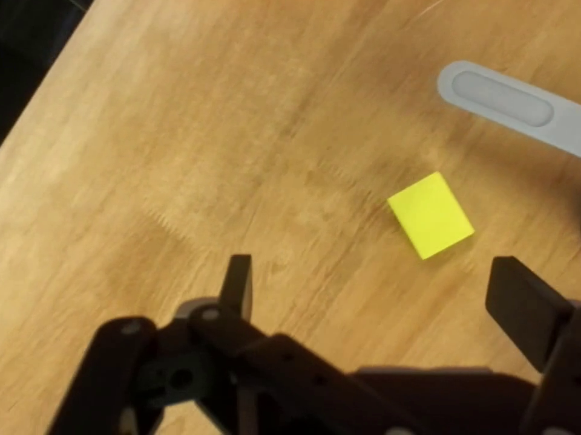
range to the yellow block at pixel (x=430, y=215): 0.21 m
range to point (x=499, y=391): 0.09 m
range to point (x=325, y=412): 0.07 m
range to point (x=580, y=55): 0.23 m
range to point (x=390, y=324): 0.24 m
range to point (x=112, y=68): 0.26 m
